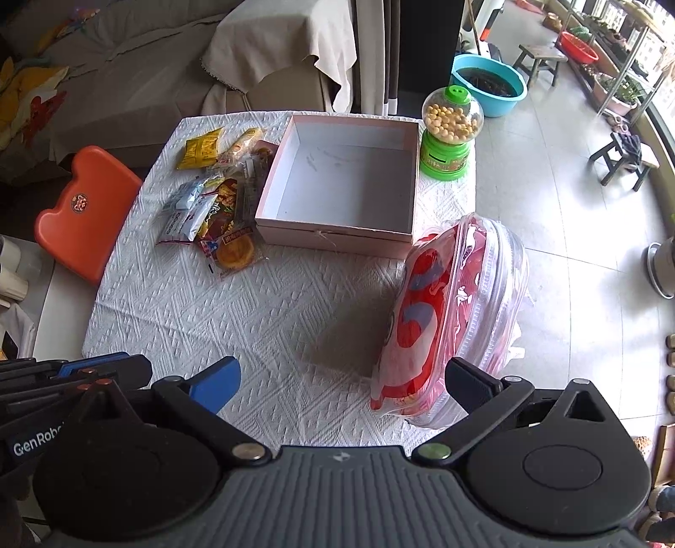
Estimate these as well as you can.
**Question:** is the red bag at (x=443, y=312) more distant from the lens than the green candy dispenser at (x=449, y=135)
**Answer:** No

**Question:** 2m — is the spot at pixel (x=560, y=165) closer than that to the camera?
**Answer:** Yes

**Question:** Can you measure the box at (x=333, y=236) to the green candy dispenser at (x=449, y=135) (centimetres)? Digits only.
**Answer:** 21.1

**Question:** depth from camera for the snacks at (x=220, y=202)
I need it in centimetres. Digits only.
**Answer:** 46.0

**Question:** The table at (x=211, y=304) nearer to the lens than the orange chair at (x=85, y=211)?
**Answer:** Yes

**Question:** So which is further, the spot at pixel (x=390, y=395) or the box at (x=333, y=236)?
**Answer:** box at (x=333, y=236)

